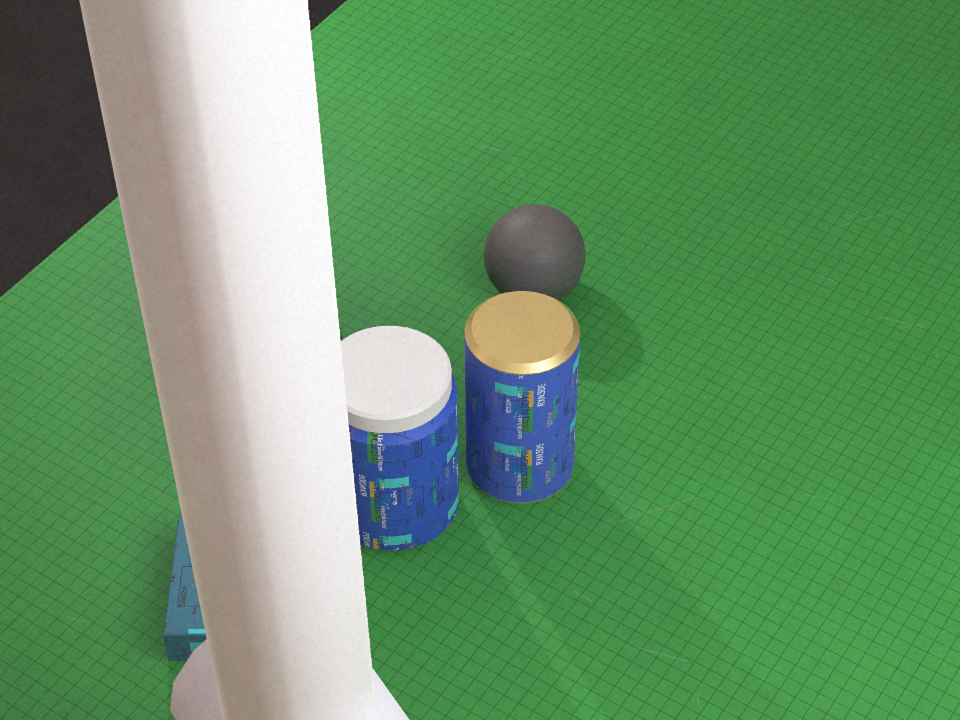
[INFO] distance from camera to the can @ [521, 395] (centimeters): 113.5
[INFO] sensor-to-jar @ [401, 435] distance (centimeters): 111.1
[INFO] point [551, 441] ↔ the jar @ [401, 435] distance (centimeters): 10.5
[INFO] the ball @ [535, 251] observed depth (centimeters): 127.8
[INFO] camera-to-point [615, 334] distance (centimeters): 130.8
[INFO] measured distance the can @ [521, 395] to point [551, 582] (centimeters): 11.6
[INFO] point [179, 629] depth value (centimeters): 111.5
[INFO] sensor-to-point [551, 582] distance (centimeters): 116.9
